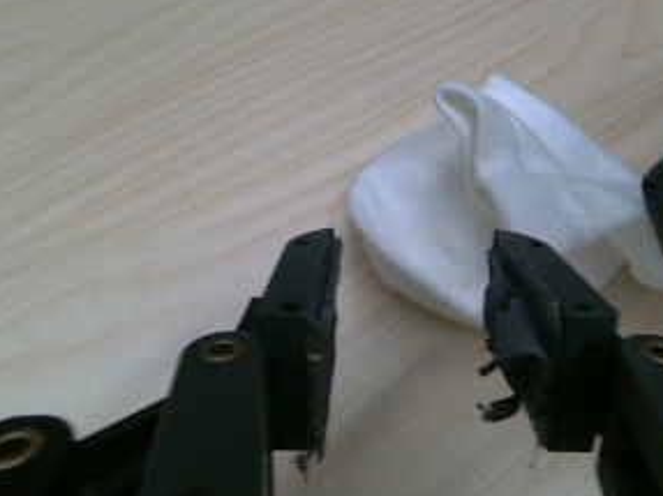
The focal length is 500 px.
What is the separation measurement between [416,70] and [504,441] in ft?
0.47

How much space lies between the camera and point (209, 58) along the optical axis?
0.20 meters

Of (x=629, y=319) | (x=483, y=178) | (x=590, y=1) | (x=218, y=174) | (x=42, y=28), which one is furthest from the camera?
(x=590, y=1)

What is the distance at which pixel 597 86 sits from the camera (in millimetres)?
200

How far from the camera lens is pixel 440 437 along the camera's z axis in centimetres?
13.1

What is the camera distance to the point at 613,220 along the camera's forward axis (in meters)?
0.11

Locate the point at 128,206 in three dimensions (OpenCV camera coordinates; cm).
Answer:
(-6.5, -1.3, 16.6)

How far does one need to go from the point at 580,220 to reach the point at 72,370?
0.447ft

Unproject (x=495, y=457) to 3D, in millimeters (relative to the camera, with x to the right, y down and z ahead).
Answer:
(43, 55, 128)

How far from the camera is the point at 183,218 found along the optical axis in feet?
0.54

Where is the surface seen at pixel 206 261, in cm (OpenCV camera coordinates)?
(-3.8, 0.4, 15.6)

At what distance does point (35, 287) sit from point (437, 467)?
0.406 ft

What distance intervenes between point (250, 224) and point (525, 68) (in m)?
0.13

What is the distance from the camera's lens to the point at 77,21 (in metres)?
0.21

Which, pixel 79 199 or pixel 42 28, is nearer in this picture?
pixel 79 199

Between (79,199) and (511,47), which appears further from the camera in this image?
(511,47)

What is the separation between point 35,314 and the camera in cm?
14.7

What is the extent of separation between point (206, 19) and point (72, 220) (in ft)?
0.34

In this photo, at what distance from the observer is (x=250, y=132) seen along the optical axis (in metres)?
0.18

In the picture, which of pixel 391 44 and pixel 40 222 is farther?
pixel 391 44

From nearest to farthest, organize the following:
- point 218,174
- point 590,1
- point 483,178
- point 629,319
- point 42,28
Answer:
point 483,178, point 629,319, point 218,174, point 42,28, point 590,1

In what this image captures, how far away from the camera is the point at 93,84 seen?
193 millimetres
